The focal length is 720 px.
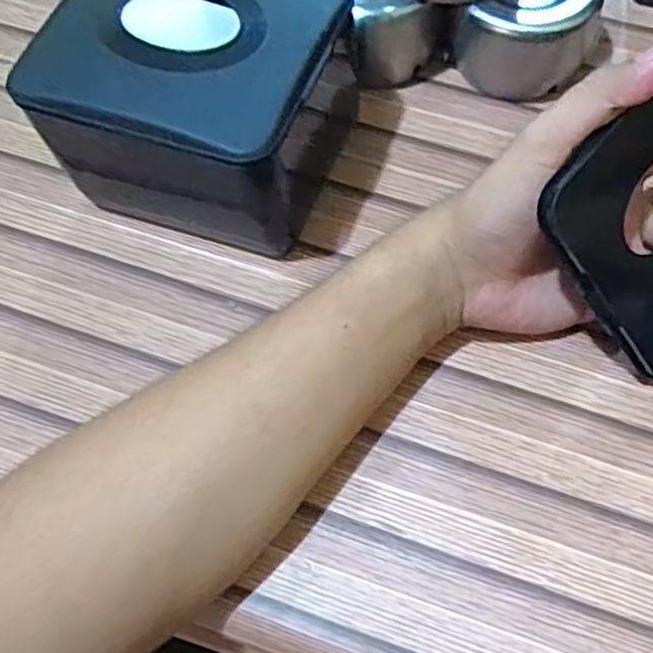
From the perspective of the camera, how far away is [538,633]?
11.29 inches

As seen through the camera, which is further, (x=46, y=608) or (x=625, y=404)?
(x=625, y=404)

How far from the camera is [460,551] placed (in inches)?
12.04

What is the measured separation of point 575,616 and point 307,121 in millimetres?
294

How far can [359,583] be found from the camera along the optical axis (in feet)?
1.007

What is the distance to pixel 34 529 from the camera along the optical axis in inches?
10.37

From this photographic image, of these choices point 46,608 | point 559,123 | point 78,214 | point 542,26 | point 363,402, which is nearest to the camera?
point 46,608

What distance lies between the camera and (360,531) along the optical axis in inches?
12.49

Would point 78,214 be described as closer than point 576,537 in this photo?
No

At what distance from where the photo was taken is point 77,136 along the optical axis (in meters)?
0.353

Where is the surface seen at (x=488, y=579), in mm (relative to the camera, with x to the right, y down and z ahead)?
(70, 110, 299)

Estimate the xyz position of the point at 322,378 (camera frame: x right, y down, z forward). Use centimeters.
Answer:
(0.0, 2.2, 29.7)

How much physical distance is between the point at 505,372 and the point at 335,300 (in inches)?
3.70

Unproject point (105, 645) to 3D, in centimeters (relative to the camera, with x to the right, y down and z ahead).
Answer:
(-7.8, 11.4, 26.5)

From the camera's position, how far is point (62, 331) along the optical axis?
0.383 metres

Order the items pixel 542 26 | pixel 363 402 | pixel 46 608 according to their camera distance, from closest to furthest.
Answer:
pixel 46 608, pixel 363 402, pixel 542 26

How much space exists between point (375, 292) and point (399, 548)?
0.369ft

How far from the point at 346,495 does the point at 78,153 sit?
203mm

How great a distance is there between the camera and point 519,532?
12.04 inches

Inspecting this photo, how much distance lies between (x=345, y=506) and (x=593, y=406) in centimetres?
12.6

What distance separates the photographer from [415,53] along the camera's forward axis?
16.60 inches

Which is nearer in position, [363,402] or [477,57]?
[363,402]

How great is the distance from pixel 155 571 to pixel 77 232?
8.41 inches
